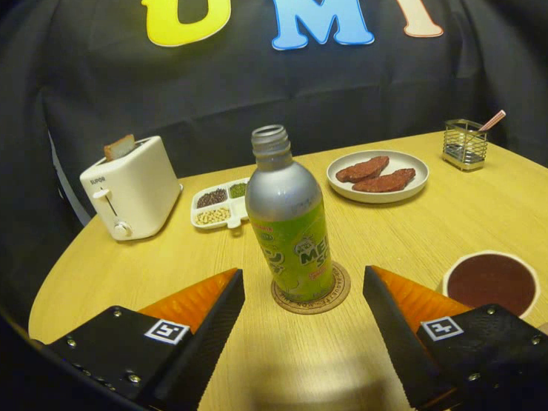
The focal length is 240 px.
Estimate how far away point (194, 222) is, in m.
0.379
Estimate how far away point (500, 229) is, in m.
0.259
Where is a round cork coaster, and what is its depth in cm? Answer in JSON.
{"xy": [312, 298], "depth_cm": 21.8}
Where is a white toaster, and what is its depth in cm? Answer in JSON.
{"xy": [130, 186], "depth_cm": 31.6}
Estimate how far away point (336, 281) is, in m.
0.244
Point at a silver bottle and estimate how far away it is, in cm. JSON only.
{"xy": [289, 216], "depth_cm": 16.1}
